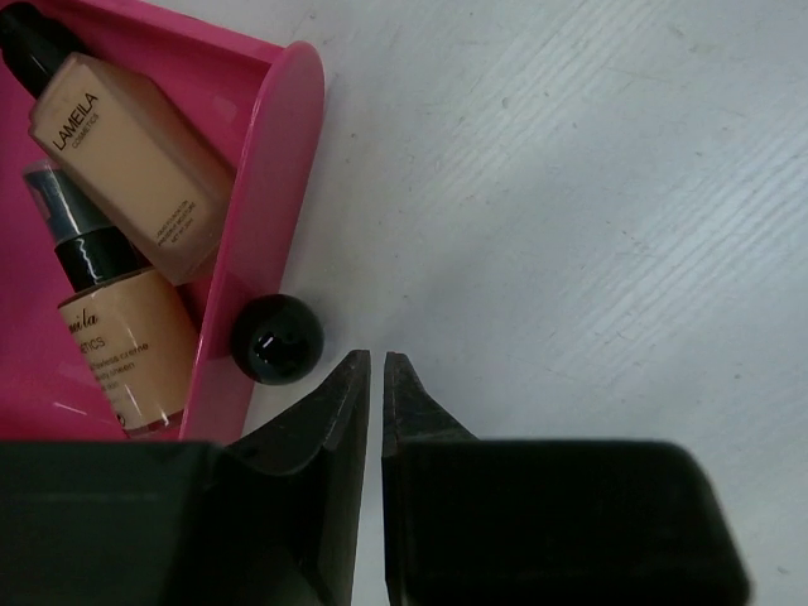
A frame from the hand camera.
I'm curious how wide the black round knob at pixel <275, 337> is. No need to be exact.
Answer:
Approx. 3 cm.
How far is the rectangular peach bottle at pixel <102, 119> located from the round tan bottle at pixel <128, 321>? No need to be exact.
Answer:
Approx. 6 cm.
